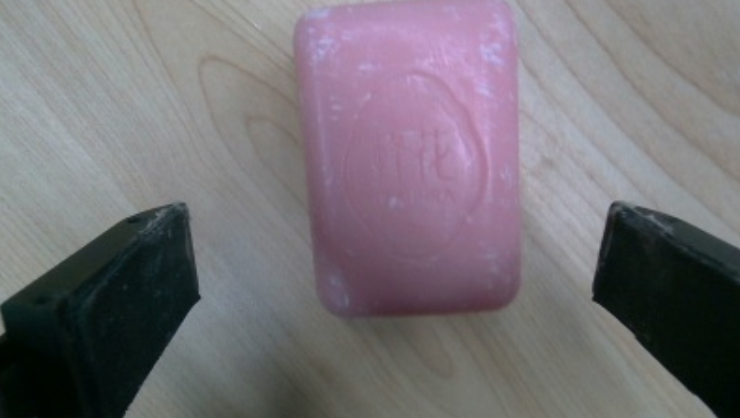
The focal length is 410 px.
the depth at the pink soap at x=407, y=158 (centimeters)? From where the picture was taken, the pink soap at x=407, y=158 is about 9.2 cm away.
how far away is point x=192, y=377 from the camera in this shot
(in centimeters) Point x=192, y=377 appears at a camera distance of 13.5 cm.
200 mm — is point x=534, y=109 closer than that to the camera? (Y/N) Y.
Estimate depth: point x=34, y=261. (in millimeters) The distance between the lens and point x=34, y=261 is 130 mm.
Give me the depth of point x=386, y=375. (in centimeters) The range from the camera to point x=386, y=375 is 13.3 cm.
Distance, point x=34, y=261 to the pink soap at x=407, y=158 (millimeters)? The real-world distance between point x=34, y=261 and the pink soap at x=407, y=158 is approximately 125 mm.
